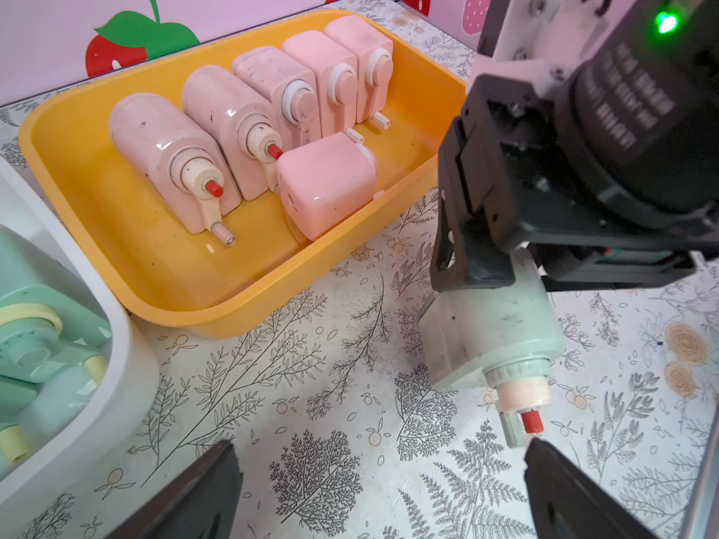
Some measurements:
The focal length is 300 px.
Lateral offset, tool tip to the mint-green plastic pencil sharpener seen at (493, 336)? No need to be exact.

Looks like 2 in to the right.

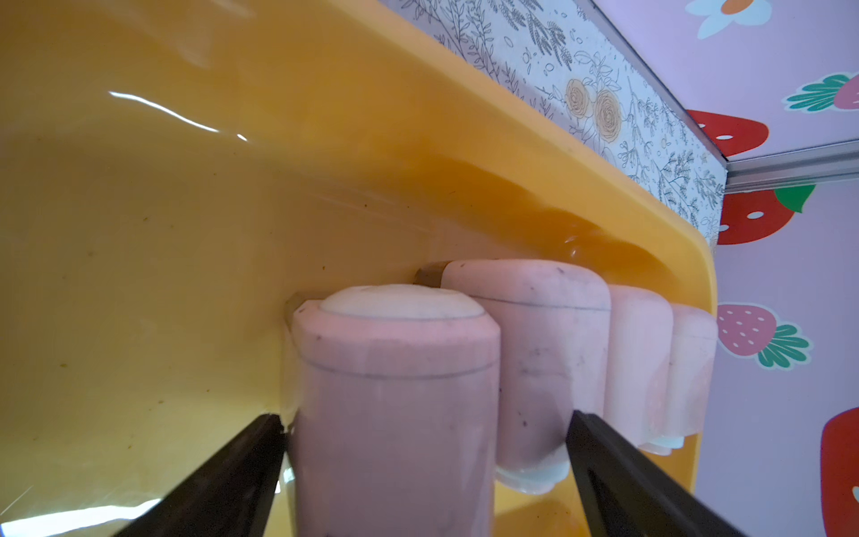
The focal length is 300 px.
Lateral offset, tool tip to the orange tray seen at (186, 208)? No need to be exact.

Looks like 4 in to the left.

